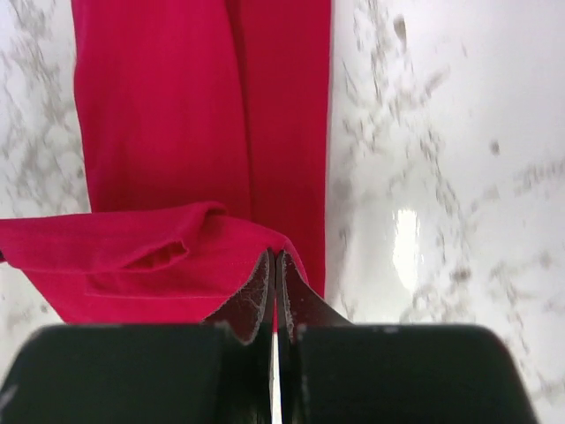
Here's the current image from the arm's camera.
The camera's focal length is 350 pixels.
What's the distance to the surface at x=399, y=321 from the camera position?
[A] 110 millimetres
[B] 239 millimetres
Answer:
[B] 239 millimetres
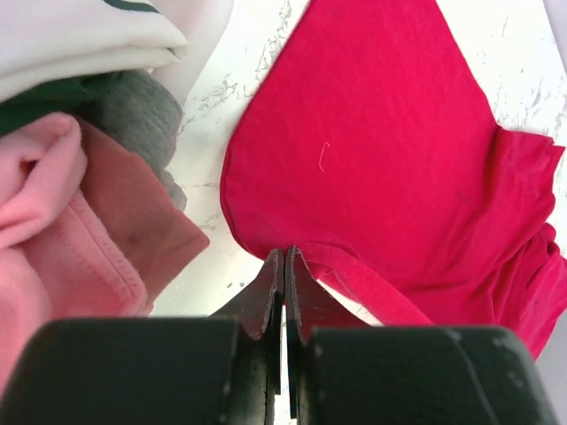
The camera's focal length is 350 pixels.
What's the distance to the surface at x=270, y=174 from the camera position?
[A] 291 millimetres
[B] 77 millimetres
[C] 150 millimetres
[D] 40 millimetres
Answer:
[A] 291 millimetres
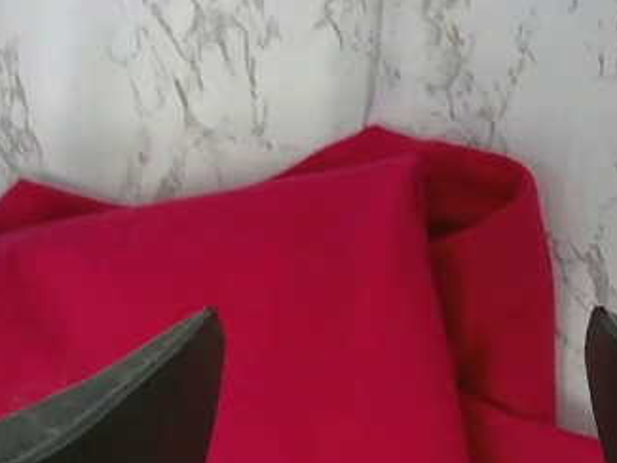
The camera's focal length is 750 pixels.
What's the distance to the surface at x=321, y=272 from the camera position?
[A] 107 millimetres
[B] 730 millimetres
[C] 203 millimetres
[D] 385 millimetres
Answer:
[C] 203 millimetres
